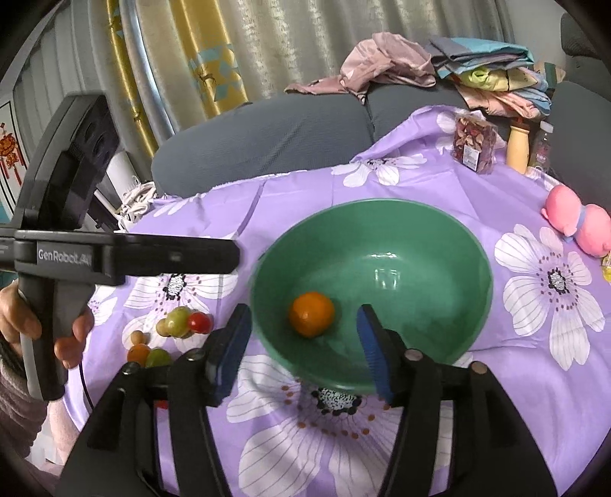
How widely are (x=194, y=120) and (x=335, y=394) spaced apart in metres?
1.245

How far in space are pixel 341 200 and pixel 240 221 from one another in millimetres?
193

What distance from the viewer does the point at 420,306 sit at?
21.8 cm

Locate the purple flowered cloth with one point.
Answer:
(535, 363)

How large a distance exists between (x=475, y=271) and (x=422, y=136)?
0.444 m

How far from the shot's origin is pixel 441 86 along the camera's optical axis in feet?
1.413

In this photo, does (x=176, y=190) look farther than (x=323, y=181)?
Yes

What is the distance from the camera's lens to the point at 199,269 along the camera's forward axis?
11.0cm

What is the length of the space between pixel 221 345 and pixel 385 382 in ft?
0.201

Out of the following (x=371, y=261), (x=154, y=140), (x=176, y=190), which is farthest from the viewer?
(x=154, y=140)

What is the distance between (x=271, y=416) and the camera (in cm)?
14.6

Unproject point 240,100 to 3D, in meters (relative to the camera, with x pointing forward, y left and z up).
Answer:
(0.905, 0.308, 0.701)

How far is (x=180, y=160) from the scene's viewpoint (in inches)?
26.26

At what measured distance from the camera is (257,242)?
0.338m

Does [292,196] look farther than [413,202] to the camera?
Yes

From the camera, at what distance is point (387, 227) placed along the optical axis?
0.258 m

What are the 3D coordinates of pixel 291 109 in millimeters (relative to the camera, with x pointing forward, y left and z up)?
(554, 42, 380)

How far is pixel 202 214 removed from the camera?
514mm
